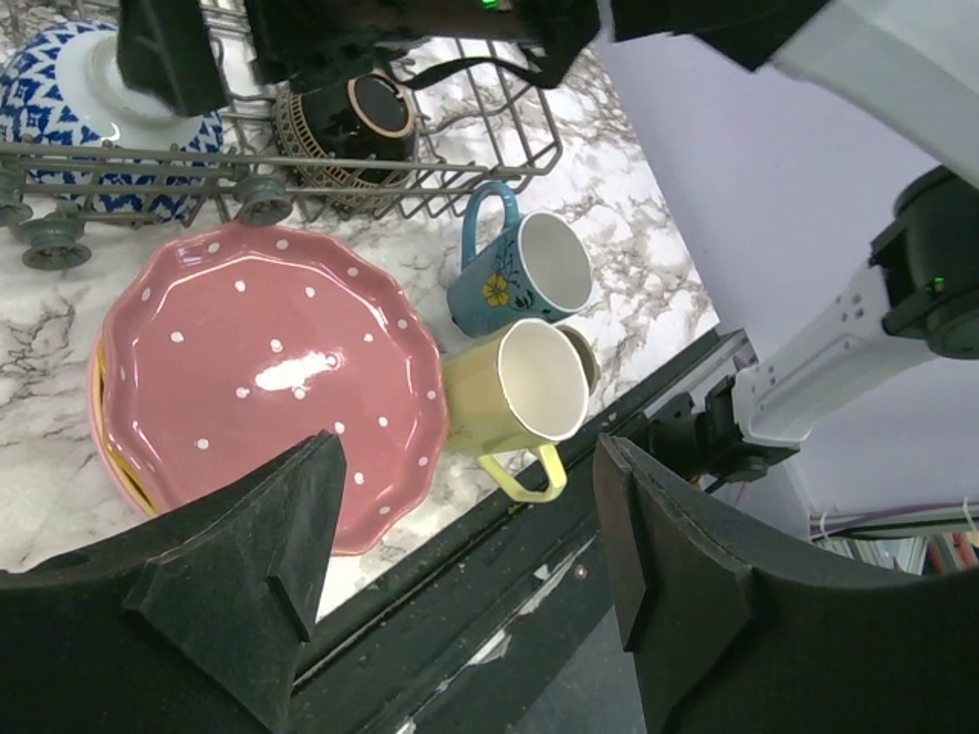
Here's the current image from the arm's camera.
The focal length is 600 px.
Is the part of the blue patterned bowl at (66, 95) lost if only the right half of the frame is kept?
yes

Would the blue patterned bowl at (66, 95) be right of centre in a horizontally flipped copy of this image?
yes

